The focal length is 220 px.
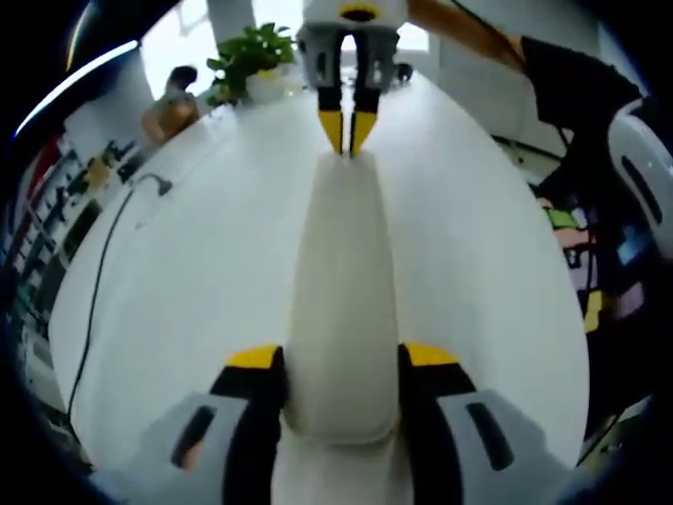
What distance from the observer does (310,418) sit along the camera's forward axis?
0.245ft

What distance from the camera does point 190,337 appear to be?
0.453ft

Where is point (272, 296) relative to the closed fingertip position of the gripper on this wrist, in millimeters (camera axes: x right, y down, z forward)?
(-49, -16, 31)

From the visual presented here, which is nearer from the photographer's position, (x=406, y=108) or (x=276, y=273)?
(x=276, y=273)

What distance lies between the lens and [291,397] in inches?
3.32

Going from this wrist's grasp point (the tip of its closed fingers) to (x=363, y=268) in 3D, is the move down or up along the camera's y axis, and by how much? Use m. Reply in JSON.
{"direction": "up", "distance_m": 0.040}

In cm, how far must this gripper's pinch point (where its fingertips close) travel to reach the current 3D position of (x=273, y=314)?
5.1

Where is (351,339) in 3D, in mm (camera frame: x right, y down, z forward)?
(4, 43, 99)

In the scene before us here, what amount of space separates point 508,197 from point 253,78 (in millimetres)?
891

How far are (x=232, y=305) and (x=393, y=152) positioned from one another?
0.835 ft

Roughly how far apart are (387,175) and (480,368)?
0.671ft

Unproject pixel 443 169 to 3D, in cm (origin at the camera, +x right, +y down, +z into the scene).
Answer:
(11.7, -9.3, 22.6)

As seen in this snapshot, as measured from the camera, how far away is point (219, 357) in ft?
0.42

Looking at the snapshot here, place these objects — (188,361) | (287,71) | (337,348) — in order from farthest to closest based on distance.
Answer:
(287,71) → (188,361) → (337,348)

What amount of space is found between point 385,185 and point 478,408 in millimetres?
207

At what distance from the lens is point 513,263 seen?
14.0 centimetres

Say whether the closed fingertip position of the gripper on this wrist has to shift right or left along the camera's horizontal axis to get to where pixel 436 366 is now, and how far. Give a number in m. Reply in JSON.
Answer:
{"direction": "right", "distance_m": 0.044}

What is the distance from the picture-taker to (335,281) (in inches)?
4.77

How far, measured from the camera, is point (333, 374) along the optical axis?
0.288 feet

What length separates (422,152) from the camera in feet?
0.84

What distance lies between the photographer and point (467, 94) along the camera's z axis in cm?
143.1

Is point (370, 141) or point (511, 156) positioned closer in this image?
point (370, 141)

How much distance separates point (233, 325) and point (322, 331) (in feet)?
0.27

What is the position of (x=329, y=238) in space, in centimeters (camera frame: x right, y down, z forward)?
(-0.8, -0.8, 14.2)

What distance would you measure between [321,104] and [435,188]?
13.8cm

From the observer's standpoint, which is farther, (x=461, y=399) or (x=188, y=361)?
(x=188, y=361)

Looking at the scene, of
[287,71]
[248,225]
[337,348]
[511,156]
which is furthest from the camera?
[511,156]
